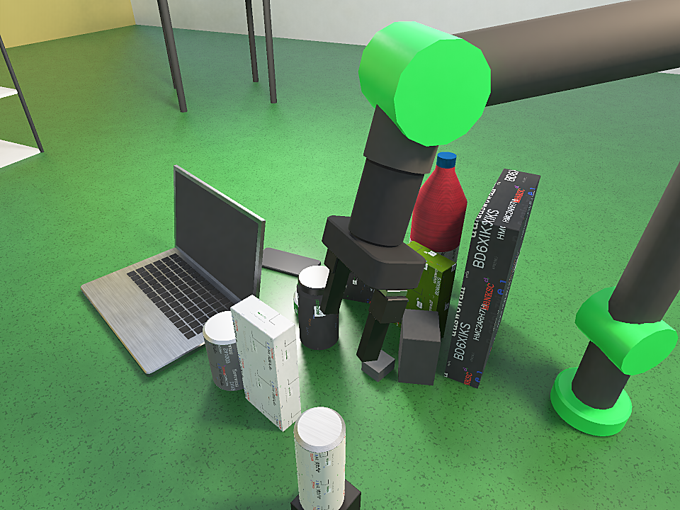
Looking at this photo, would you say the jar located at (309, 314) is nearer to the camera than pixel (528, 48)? no
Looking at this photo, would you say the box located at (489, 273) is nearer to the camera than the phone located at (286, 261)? yes
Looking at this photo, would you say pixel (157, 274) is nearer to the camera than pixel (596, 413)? no
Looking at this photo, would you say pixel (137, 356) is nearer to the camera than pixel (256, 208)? yes
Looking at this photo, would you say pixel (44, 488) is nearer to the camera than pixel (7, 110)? yes
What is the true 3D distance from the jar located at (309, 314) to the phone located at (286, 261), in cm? 27.9
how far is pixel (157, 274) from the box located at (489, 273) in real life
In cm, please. 67.6
